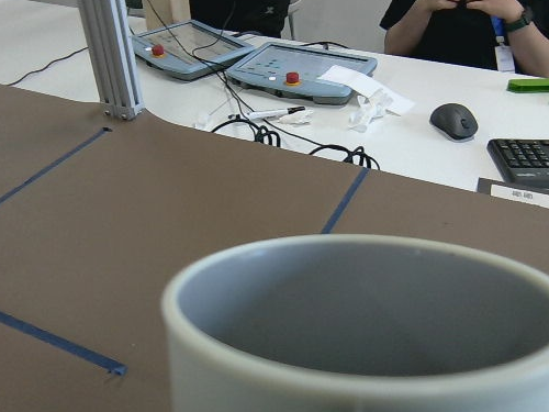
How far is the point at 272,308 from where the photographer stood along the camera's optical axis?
13.7 centimetres

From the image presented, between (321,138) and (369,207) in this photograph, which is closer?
(369,207)

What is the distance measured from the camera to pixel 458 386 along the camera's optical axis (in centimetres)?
7.2

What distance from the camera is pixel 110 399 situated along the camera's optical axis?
1.384ft

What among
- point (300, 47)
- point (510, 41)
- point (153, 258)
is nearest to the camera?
point (153, 258)

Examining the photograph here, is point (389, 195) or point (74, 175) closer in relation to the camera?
point (389, 195)

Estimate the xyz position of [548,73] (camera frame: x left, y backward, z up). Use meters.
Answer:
(-0.743, -1.366, 0.361)

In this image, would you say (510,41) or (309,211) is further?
(510,41)

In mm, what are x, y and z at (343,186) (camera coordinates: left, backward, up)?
(-90, -667, 26)

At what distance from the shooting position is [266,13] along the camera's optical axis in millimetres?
1649

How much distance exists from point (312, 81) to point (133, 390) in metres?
0.818

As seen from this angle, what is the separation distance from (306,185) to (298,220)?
75 millimetres

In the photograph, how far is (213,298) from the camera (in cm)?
12.0

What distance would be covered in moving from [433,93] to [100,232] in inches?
31.92

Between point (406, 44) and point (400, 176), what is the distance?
0.952m

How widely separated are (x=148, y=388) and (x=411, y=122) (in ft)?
2.523

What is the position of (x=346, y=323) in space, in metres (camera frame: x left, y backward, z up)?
(-0.021, -0.144, -0.034)

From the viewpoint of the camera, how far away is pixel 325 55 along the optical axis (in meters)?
1.221

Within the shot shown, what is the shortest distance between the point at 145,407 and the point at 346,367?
0.321 metres

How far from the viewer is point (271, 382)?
0.074 m

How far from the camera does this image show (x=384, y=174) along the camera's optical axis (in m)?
0.685

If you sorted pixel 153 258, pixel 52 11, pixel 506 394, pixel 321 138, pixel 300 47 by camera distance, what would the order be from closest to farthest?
pixel 506 394
pixel 153 258
pixel 321 138
pixel 300 47
pixel 52 11

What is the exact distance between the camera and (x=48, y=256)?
0.568 meters
